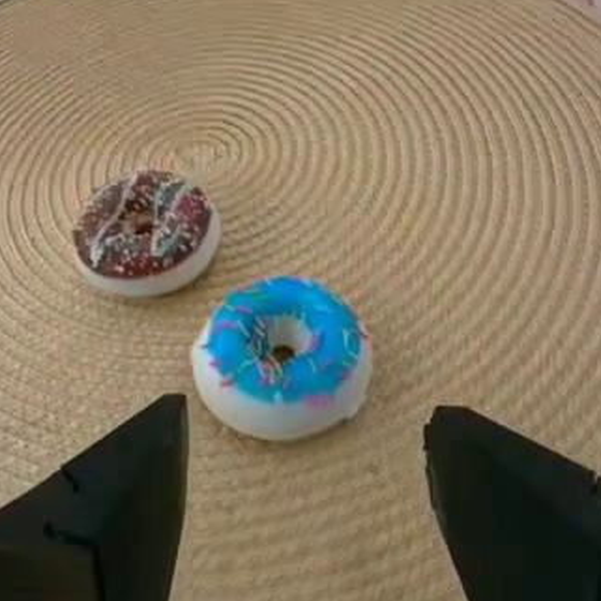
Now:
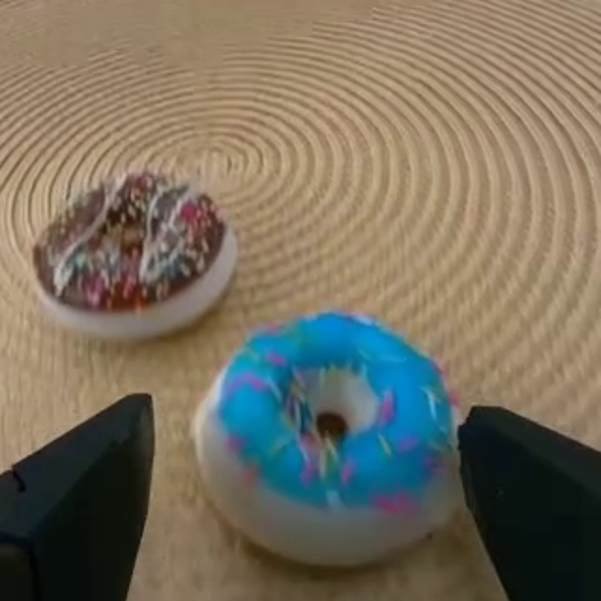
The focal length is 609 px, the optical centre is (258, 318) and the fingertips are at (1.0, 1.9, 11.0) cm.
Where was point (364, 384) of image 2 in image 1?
[304, 326]
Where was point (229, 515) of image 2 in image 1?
[215, 412]
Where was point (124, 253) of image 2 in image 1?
[139, 234]
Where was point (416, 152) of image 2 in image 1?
[363, 142]
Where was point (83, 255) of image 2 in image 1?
[110, 237]
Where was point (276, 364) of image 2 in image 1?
[244, 312]
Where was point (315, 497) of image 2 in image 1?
[267, 397]
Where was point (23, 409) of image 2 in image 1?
[73, 346]
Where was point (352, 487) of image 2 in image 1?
[290, 390]
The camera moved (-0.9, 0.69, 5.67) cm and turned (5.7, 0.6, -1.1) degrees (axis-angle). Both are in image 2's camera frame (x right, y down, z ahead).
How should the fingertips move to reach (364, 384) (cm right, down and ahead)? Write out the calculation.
Match in image 1: (304, 326)
Lens distortion: small
Without the rotation = (304, 326) rotated by (-5.7, -0.6, 1.1) degrees = (297, 388)
Shift in x = 297 - 364 = -67 px
Pixels from centre = 297 - 258 = 39 px
Depth = (focal length × move right - pixels from centre × move ahead) / shift = (609 × (-0.9) - 39 × 5.67) / (-67) = (-548.1 - 221.13) / (-67) = -769.23 / (-67) = 11.5 cm
Right of the camera = (x - centre x) × depth / focal length = (364 - 258) × 11.5 / 609 = 2.0 cm
Down from the camera = (y - centre y) × depth / focal length = (384 - 318) × 11.5 / 609 = 1.2 cm
Offset = (right, down, depth) - fingertips = (2.0, 1.2, 11.5) - (1.0, 1.9, 11.0) = (1.0, -0.7, 0.5) cm
If I closed now, would that point be between the fingertips? maybe
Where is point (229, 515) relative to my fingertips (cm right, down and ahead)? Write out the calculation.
Match in image 1: (215, 412)
Lens distortion: small
Without the rotation = (215, 412) rotated by (-5.7, -0.6, 1.1) degrees = (205, 474)
Shift in y = 474 - 515 = -41 px
Pixels from centre = 474 - 318 = 156 px
Depth = (focal length × move down - pixels from centre × move ahead) / shift = (609 × 0.69 - 156 × 5.67) / (-41) = (420.21 - 884.52) / (-41) = -464.31 / (-41) = 11.3 cm
Right of the camera = (x - centre x) × depth / focal length = (229 - 258) × 11.3 / 609 = -0.5 cm
Down from the camera = (y - centre y) × depth / focal length = (515 - 318) × 11.3 / 609 = 3.7 cm
Offset = (right, down, depth) - fingertips = (-0.5, 3.7, 11.3) - (1.0, 1.9, 11.0) = (-1.5, 1.8, 0.3) cm
If I closed now, would that point be between the fingertips? maybe
